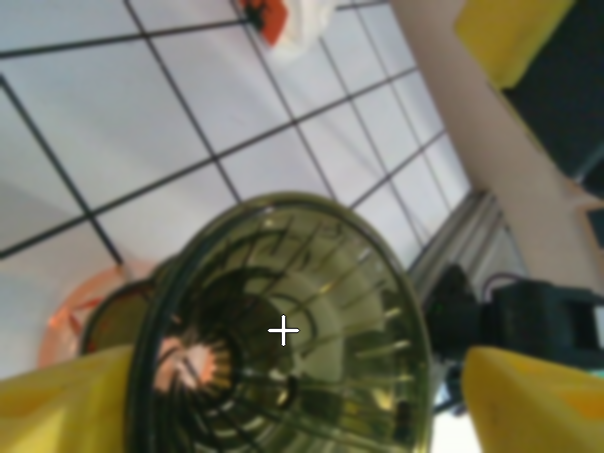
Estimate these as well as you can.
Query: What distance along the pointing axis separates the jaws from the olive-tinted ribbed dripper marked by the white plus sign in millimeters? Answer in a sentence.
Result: To be level with the olive-tinted ribbed dripper marked by the white plus sign, the gripper must still advance 59 mm.
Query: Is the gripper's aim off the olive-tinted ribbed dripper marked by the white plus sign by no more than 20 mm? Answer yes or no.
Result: No.
